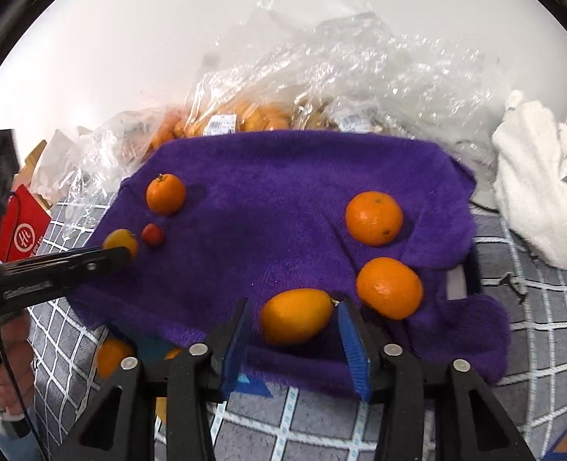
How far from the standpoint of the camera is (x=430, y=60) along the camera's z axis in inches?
7.60

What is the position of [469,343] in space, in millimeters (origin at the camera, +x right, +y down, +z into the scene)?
(100, 60, 88)

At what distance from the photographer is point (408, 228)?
0.170m

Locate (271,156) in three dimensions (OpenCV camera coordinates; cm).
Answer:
(-1.3, -7.8, 24.4)

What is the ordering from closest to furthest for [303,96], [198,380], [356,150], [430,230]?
[198,380]
[430,230]
[356,150]
[303,96]

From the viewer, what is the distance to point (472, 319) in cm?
9.7

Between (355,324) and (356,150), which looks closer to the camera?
(355,324)

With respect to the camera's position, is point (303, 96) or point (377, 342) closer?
point (377, 342)

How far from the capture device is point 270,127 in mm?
284

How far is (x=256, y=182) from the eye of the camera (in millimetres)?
235

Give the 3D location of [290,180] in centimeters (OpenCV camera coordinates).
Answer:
(0.6, -4.8, 22.8)

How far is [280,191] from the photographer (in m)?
0.221

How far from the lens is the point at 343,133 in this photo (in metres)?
0.215

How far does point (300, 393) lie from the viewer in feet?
0.382

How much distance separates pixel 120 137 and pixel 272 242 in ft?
1.079

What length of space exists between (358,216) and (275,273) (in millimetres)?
71

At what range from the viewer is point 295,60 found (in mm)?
270

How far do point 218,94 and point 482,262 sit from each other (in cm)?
38.3

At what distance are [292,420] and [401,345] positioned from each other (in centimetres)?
7.8

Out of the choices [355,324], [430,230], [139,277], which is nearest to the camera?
[355,324]

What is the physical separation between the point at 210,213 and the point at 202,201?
0.023 meters

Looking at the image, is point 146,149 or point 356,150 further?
point 146,149

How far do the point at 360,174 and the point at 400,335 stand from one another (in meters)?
0.150
